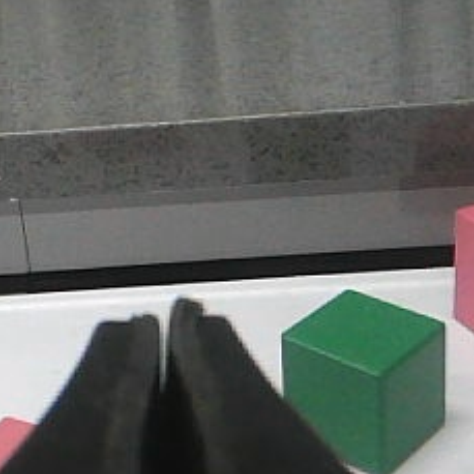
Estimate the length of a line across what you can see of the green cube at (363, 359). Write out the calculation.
Real size ≈ 6.9 cm
Edges: (318, 309), (432, 435)
Apparent size = √((432 − 318)² + (435 − 309)²) = 170 px
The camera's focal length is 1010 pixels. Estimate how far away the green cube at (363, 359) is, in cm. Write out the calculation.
Distance from the camera = focal length × real size / apparent size = 1010 × 6.9 / 170 = 41.0 cm
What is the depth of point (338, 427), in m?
0.41
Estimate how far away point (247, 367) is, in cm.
10.4
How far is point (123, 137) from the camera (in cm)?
53.5
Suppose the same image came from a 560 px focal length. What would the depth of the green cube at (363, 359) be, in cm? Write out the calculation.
Distance from the camera = focal length × real size / apparent size = 560 × 6.9 / 170 = 22.7 cm
